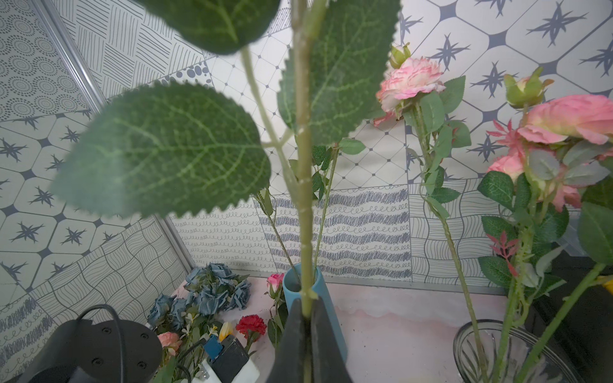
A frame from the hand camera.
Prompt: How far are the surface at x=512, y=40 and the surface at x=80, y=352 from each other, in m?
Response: about 0.60 m

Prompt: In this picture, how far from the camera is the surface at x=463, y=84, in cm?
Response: about 28 cm

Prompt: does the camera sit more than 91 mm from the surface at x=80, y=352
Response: yes

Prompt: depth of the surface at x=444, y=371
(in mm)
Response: about 393 mm

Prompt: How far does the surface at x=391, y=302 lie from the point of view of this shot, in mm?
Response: about 532 mm

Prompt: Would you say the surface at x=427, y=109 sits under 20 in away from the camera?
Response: yes

